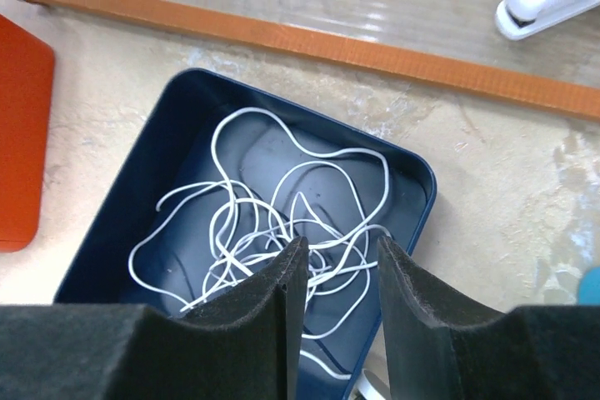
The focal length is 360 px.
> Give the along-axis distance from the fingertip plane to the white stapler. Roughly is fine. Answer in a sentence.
I'd say 15 cm.
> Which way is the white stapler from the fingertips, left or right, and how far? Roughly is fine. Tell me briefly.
About 12 cm right, I think.
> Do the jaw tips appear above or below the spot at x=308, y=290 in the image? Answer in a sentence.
The jaw tips appear above the spot at x=308, y=290 in the image.
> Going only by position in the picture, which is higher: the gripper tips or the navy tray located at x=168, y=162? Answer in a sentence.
The navy tray located at x=168, y=162 is higher in the picture.
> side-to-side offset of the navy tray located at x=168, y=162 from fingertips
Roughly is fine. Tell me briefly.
Looks like 13 cm left.
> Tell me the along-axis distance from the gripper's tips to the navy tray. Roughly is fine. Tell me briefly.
Around 10 cm forward.
